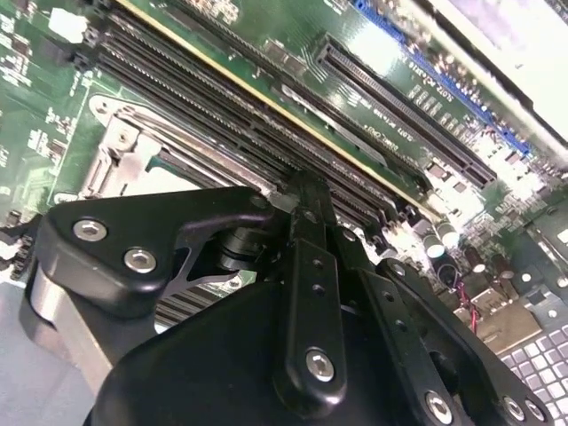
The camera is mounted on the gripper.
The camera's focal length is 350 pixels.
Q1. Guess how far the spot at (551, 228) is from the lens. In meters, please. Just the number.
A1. 0.161

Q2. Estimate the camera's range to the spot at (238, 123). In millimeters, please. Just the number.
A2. 142

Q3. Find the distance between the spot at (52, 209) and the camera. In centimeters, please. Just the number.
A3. 7.1

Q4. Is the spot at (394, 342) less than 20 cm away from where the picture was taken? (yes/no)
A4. yes

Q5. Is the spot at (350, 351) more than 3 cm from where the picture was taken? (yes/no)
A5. yes

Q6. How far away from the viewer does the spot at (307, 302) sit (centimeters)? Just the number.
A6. 7.7

